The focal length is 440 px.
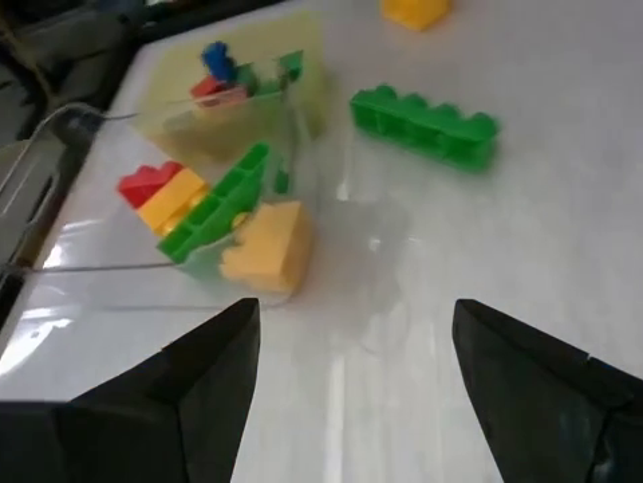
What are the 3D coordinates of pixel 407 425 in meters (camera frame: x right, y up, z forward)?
(0.052, -0.112, 0.263)

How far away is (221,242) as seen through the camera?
0.35 m

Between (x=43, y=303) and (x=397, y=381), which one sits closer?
(x=397, y=381)

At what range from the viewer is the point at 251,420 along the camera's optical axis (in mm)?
295

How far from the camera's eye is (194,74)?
0.50 meters

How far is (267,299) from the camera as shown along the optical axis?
0.34 meters

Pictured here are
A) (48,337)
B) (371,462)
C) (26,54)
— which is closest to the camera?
(371,462)

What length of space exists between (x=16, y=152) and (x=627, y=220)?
10.624 feet

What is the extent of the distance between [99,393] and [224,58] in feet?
1.52

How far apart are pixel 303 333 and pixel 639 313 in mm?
209

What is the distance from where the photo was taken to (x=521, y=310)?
0.914ft

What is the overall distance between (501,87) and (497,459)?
36.9 centimetres

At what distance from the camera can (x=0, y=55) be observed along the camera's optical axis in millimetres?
2593

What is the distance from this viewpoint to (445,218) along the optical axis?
0.33m

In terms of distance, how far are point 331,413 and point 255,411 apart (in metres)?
0.06

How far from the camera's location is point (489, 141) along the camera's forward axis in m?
0.32

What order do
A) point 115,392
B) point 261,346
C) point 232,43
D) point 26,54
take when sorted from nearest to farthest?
point 115,392 → point 261,346 → point 232,43 → point 26,54

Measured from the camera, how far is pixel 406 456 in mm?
254

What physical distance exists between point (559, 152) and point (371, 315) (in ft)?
0.62

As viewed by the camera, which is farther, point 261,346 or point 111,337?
point 111,337

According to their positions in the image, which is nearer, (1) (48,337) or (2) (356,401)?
(2) (356,401)

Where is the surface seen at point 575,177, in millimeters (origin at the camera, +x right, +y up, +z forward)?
(182, 46, 316)

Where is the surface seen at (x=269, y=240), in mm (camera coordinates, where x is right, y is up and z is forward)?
(-39, 0, 327)
